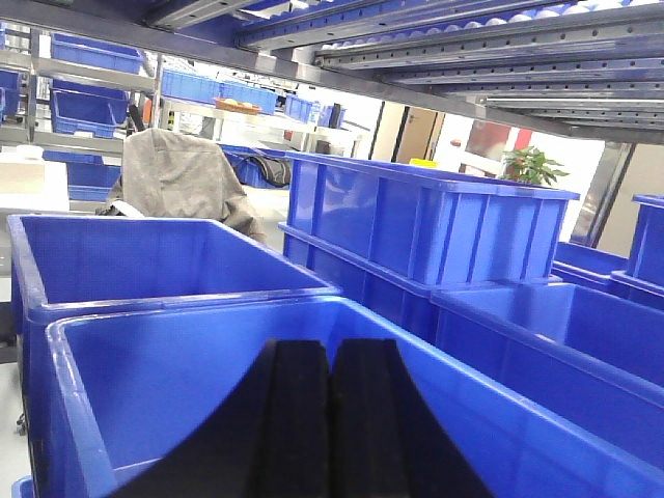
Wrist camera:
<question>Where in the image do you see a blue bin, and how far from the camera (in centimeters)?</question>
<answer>(x=157, y=385), 49.0 centimeters</answer>
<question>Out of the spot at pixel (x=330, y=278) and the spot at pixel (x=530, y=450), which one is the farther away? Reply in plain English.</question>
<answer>As for the spot at pixel (x=330, y=278) and the spot at pixel (x=530, y=450), the farther away is the spot at pixel (x=330, y=278).</answer>
